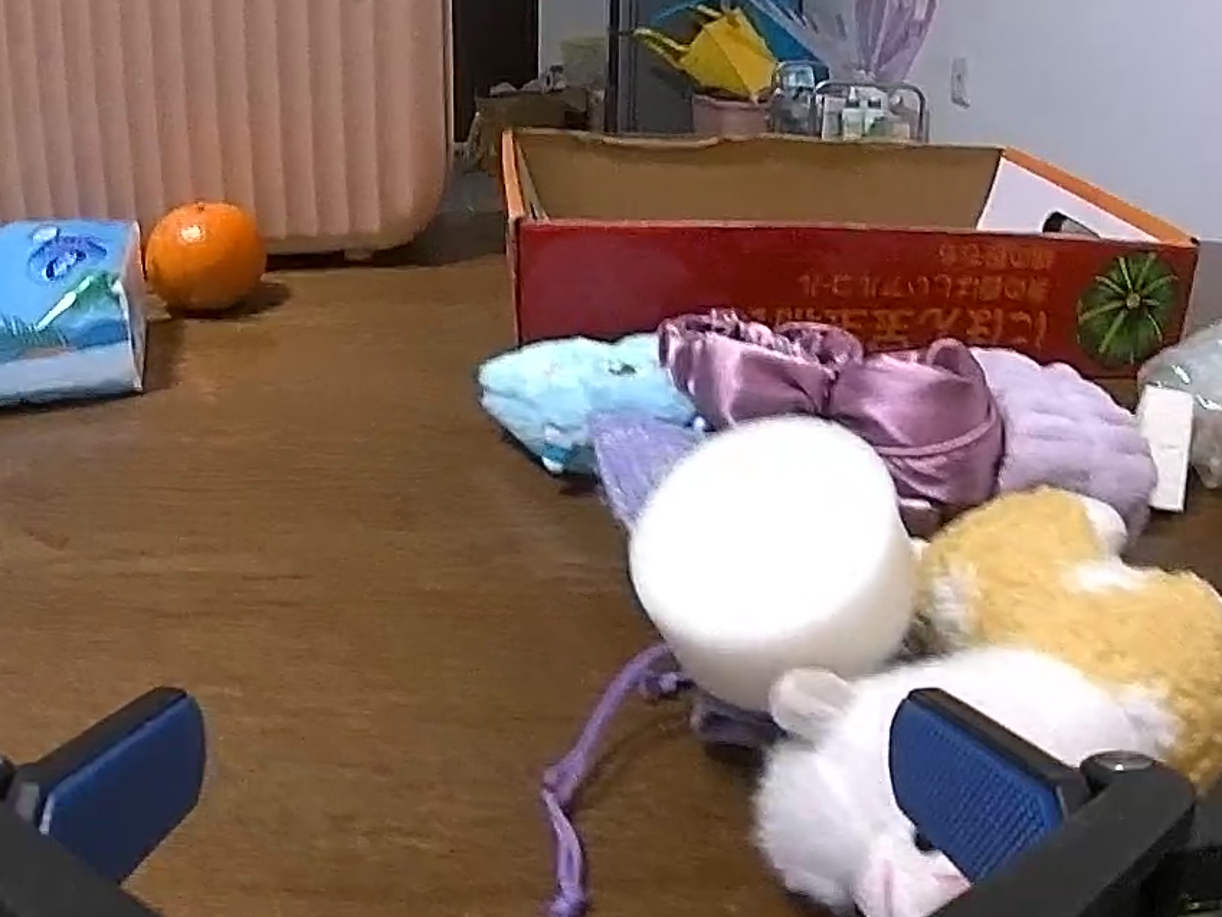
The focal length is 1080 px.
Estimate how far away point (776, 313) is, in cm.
44.1
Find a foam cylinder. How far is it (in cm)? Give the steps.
Pixel: (767, 559)
Edge pixels: (643, 605), (898, 516)
Apparent size = √((898 − 643)² + (605 − 516)²) = 270 px
True size ≈ 5.6 cm
Distance from the camera = focal length × true size / apparent size = 1080 × 5.6 / 270 = 22.4 cm
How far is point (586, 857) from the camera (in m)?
0.219
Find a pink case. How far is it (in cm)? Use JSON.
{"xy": [167, 25], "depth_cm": 52.9}
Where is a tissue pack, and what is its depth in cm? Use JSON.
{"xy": [23, 311], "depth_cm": 40.8}
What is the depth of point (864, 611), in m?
0.207
